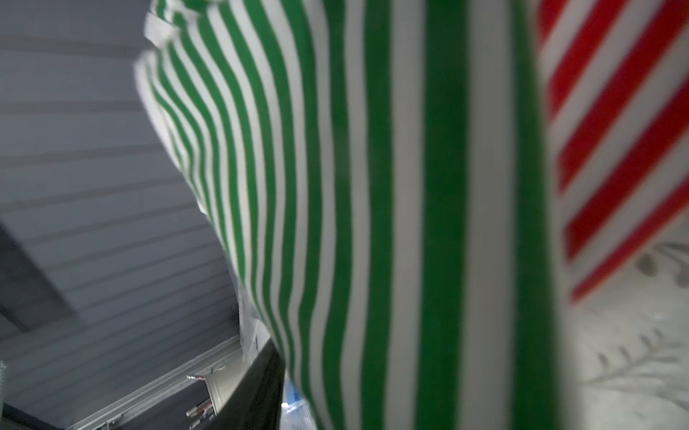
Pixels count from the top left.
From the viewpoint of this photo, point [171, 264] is 478mm away.
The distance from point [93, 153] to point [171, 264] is 245mm.
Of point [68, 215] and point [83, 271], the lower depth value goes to point [68, 215].
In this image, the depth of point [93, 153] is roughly 300mm.
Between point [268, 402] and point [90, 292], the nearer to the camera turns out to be point [268, 402].
